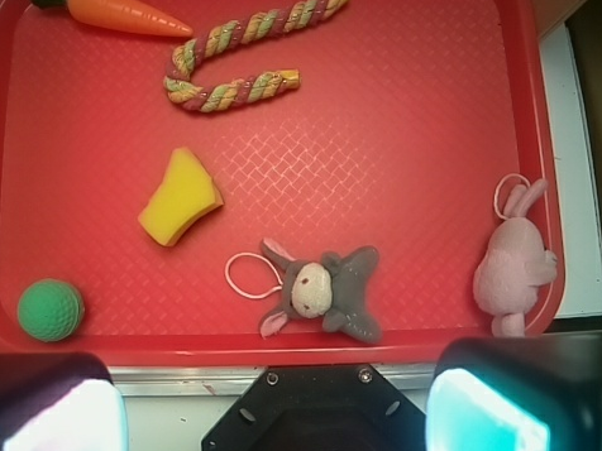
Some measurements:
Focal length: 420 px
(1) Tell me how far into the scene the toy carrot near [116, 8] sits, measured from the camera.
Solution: roughly 33.4 cm
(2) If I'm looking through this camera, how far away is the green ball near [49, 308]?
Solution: roughly 28.0 cm
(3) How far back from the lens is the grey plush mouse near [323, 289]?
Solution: roughly 29.0 cm
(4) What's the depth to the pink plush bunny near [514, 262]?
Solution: roughly 32.5 cm
